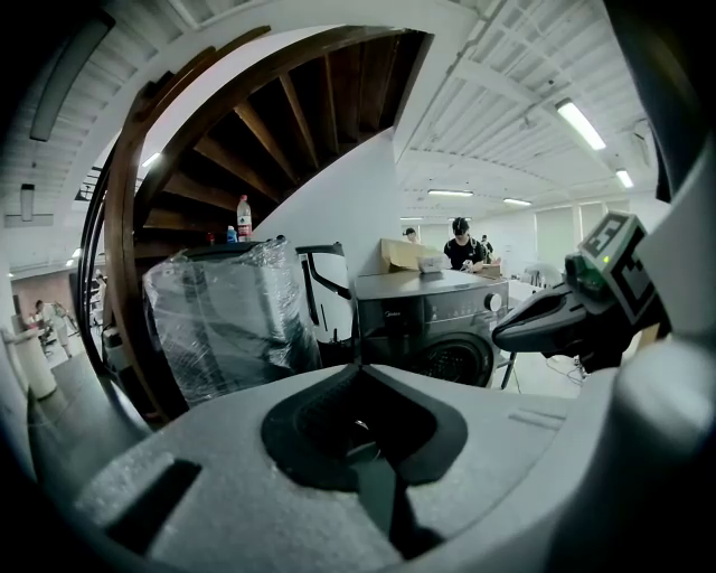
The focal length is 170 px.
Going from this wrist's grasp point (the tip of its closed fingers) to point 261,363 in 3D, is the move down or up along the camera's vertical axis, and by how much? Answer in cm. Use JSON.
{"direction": "down", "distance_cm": 23.8}

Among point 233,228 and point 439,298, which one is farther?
point 233,228

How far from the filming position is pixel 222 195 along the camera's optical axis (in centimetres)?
100.7

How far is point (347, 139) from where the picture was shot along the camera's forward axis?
1512mm

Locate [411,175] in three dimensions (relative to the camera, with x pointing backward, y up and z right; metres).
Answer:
(-3.198, 2.347, 1.135)

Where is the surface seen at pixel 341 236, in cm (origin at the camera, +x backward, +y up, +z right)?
(-179.2, 51.2, -18.2)

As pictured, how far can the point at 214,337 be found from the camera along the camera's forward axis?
0.476 metres

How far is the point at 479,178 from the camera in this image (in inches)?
117.81

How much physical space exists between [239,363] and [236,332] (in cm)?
11.8

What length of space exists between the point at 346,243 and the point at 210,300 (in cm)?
148.1

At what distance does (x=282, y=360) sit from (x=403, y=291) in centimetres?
52.3

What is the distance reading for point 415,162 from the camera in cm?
242.5

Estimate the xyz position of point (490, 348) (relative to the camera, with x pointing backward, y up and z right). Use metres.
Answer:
(-0.561, -0.265, 0.538)

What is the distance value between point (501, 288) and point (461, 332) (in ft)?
0.801

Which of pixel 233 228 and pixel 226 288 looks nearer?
pixel 226 288

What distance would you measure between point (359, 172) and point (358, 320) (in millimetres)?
1798

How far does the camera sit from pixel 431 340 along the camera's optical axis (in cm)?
53.3

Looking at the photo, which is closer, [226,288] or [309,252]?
[226,288]

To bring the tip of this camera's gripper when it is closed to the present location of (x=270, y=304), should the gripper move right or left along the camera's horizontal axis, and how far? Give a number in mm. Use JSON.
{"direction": "left", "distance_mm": 325}

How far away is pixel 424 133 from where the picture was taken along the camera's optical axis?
1833 millimetres

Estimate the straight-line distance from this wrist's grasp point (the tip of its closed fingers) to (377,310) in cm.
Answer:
41.9

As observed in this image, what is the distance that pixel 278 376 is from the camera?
0.567m

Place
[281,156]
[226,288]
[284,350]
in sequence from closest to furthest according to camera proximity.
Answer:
1. [226,288]
2. [284,350]
3. [281,156]

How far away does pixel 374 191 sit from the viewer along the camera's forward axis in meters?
1.769

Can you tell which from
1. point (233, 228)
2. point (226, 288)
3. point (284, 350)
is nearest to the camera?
point (226, 288)

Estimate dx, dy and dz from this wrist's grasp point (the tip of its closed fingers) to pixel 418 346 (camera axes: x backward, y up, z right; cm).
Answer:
(-42.7, -16.0, 19.7)

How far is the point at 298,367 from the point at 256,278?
1.338 ft
